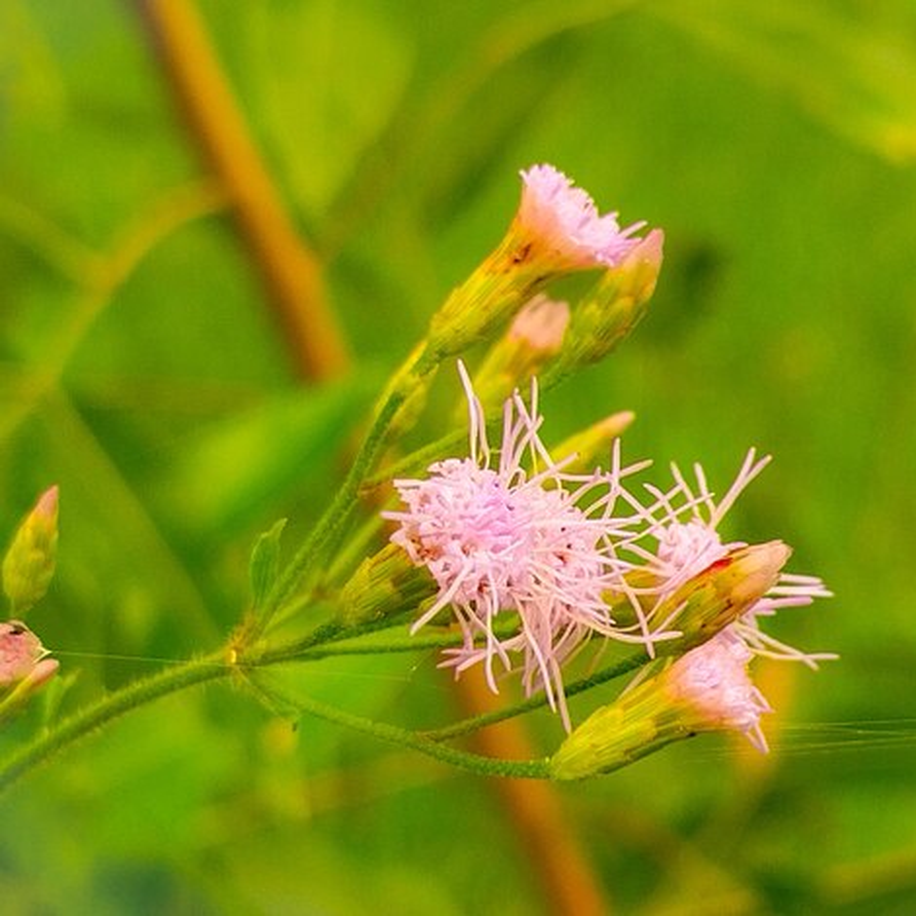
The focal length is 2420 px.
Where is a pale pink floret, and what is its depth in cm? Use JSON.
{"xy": [519, 548], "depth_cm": 11.2}
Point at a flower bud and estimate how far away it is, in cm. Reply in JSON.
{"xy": [529, 258], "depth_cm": 12.6}
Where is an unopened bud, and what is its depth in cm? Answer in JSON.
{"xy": [667, 712], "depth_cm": 11.6}
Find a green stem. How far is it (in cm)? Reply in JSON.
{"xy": [408, 737], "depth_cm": 11.0}
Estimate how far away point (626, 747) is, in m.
0.115
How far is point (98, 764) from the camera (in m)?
0.187
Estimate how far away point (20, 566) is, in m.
0.117
